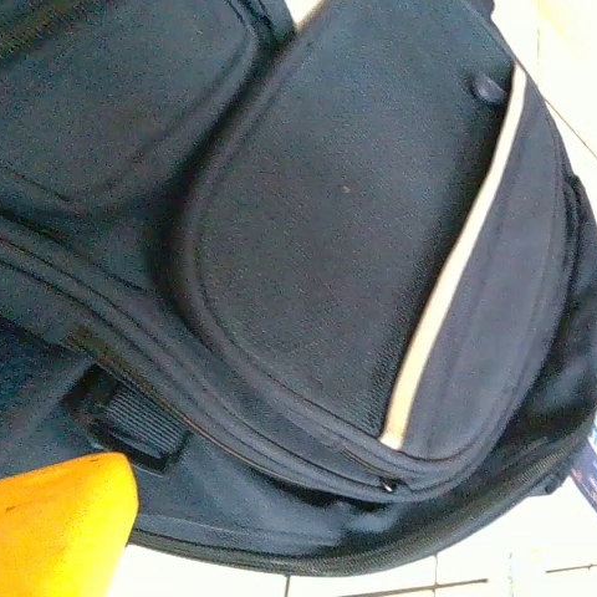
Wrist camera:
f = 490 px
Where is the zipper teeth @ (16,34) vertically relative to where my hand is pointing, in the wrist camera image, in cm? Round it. 8 cm up
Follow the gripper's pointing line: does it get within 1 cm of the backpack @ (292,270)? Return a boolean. false
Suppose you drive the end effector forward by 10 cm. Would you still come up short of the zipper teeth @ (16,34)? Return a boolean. false
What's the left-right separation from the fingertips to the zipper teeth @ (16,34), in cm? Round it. 9 cm left
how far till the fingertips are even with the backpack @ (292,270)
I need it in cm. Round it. approximately 8 cm
